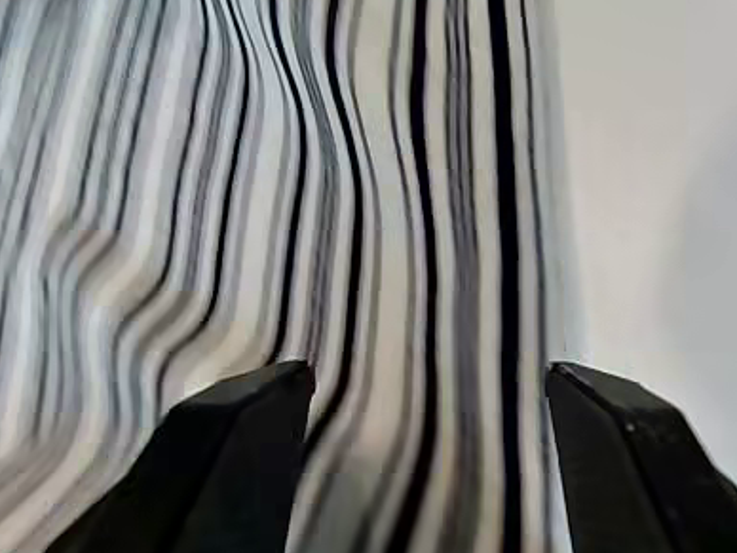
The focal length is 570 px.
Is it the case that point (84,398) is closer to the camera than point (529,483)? no
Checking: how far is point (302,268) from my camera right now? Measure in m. 0.14 m
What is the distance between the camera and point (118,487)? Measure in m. 0.06 m
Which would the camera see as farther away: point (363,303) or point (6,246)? point (6,246)
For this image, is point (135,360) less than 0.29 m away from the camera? yes
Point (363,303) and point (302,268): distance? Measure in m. 0.02 m
